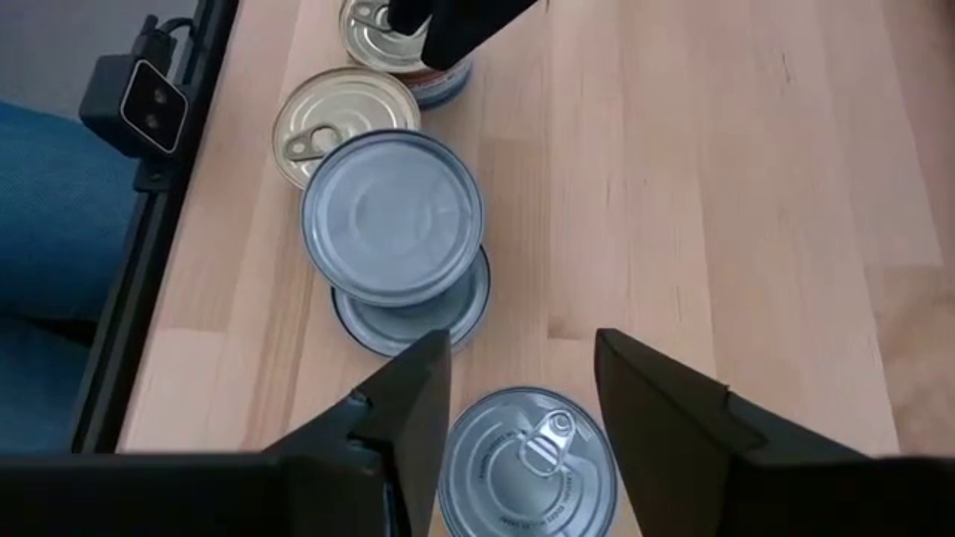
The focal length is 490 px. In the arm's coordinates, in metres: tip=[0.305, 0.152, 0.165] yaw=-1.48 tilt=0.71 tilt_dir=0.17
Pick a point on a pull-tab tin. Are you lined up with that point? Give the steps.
Pull-tab tin: at (525, 457)
Spot straight below the gripper: (512, 399)
Error right in the image: about 0.006 m
Error up in the image: about -0.027 m
Image right, in the arm's axes = (cos(yaw), sin(yaw)) = (cos(-1.48), sin(-1.48)) = (0.091, -0.996)
Image up, in the arm's axes = (-sin(yaw), cos(yaw)) = (0.996, 0.091)
Move = error right * image right + error up * image up = 0.006 * (0.091, -0.996) + (-0.027) * (0.996, 0.091) = (-0.026, -0.008) m
Goal = tip + move = (0.305, 0.152) + (-0.026, -0.008) = (0.279, 0.144) m
Distance to move = sqrt((-0.026)^2 + (-0.008)^2) = 0.027 m
Lined up (within 0.02 m)? 0.027 >= 0.02, so no
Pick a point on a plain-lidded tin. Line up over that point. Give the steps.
Plain-lidded tin: at (394, 214)
Spot straight below the gripper: (512, 399)
Error right in the image: about -0.055 m
Error up in the image: about 0.081 m
Image right, in the arm's axes = (cos(yaw), sin(yaw)) = (cos(-1.48), sin(-1.48)) = (0.091, -0.996)
Image up, in the arm's axes = (-sin(yaw), cos(yaw)) = (0.996, 0.091)
Move = error right * image right + error up * image up = -0.055 * (0.091, -0.996) + 0.081 * (0.996, 0.091) = (0.076, 0.062) m
Goal = tip + move = (0.305, 0.152) + (0.076, 0.062) = (0.381, 0.214) m
Distance to move = sqrt(0.076^2 + 0.062^2) = 0.098 m
Lined up before moving (within 0.02 m)? 0.098 >= 0.02, so no
